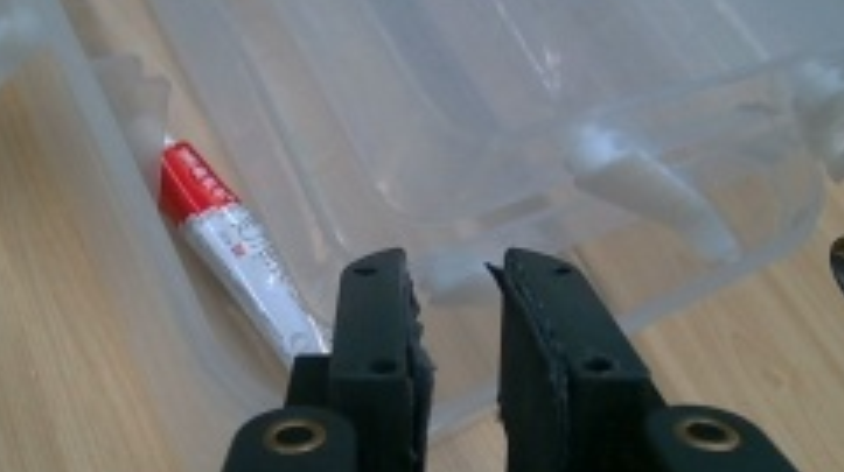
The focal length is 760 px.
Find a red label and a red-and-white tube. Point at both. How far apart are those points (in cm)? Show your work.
Red label: at (190, 190), depth ≈ 24.7 cm
Red-and-white tube: at (218, 225), depth ≈ 24.3 cm
Offset in the image plane ≈ 1.5 cm
Depth offset = 24.7 - 24.3 = 0.4 cm
Distance = √(offset in the image plane² + depth offset²) = √(1.5² + 0.4²) = 1.6 cm
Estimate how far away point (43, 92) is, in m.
0.271
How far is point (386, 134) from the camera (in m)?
0.294
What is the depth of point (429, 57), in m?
0.311
